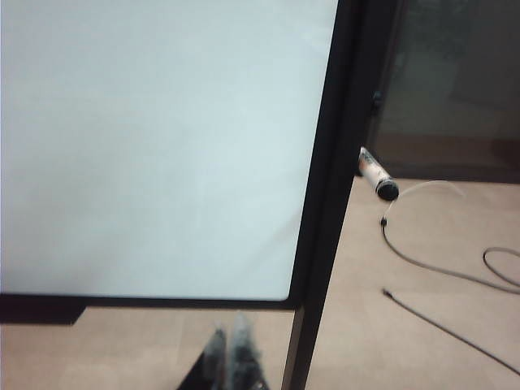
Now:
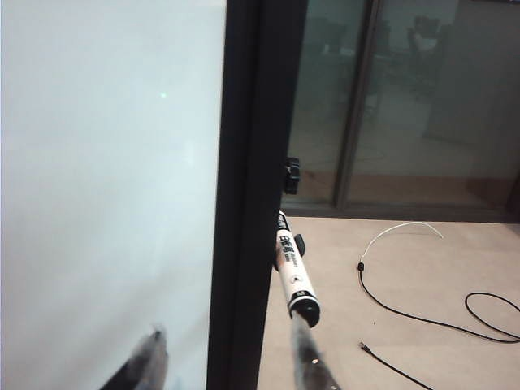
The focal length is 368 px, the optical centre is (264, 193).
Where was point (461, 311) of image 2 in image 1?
[479, 264]
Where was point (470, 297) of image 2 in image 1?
[487, 252]
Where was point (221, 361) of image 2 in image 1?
[306, 249]
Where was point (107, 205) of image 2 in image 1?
[241, 124]
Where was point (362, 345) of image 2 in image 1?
[384, 291]
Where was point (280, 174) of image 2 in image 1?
[369, 100]
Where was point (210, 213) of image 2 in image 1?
[311, 132]
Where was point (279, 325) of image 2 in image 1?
hidden
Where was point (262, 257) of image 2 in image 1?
[348, 165]
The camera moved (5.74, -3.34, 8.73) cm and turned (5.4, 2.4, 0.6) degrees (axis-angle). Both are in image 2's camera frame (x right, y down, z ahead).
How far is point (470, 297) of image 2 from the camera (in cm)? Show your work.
Match in image 1: (487, 252)
Lens distortion: small
Without the rotation = (487, 252) rotated by (-5.4, -2.4, -0.6) degrees = (471, 284)
Disparity in y = 284 − 297 = -13 px
Pixels from centre = 284 − 193 = 91 px
Depth = (focal length × move down − pixels from centre × move ahead) / disparity = (368 × (-3.34) − 91 × 8.73) / (-13) = (-1229.12 − 794.43) / (-13) = -2023.55 / (-13) = 155.7 cm
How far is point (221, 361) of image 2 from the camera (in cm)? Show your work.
Match in image 1: (306, 249)
Lens distortion: small
Without the rotation = (306, 249) rotated by (-5.4, -2.4, -0.6) degrees = (292, 284)
Disparity in y = 284 − 361 = -77 px
Pixels from centre = 284 − 193 = 91 px
Depth = (focal length × move down − pixels from centre × move ahead) / disparity = (368 × (-3.34) − 91 × 8.73) / (-77) = (-1229.12 − 794.43) / (-77) = -2023.55 / (-77) = 26.3 cm
